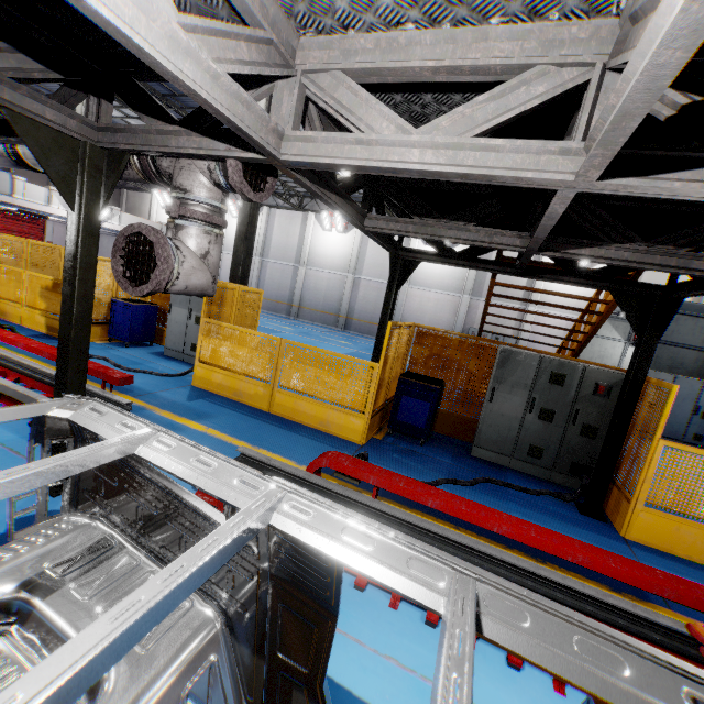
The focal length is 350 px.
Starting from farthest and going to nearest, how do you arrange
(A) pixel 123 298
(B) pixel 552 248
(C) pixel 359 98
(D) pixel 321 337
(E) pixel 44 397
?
1. (D) pixel 321 337
2. (A) pixel 123 298
3. (E) pixel 44 397
4. (B) pixel 552 248
5. (C) pixel 359 98

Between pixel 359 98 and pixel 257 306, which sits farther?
pixel 257 306

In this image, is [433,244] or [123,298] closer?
[433,244]

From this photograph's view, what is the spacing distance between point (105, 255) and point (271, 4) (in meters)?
40.6

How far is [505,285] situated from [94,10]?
6863 mm

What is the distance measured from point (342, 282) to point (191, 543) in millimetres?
24735

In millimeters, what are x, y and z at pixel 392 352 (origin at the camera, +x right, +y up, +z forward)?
(765, -10, 6703)

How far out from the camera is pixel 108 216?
964 inches

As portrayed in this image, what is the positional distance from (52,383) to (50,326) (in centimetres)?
505

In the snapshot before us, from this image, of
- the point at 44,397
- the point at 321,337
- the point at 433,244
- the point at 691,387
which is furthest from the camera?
the point at 321,337

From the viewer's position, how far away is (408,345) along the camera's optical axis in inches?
311

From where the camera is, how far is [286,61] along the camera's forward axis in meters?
2.39

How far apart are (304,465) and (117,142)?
170 inches

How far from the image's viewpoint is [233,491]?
119cm

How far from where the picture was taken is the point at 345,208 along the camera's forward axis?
394 centimetres

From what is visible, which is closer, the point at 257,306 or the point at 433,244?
the point at 433,244

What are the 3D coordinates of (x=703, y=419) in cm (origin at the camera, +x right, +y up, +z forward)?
(1082, -208, 1084)

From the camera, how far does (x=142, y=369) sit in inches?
315

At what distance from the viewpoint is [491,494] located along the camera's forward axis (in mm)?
5461

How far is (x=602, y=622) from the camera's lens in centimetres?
307

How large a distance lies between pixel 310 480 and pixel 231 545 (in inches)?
130

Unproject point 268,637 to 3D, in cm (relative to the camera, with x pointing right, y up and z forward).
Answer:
(-36, -123, 152)

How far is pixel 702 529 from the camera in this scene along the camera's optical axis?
15.4ft
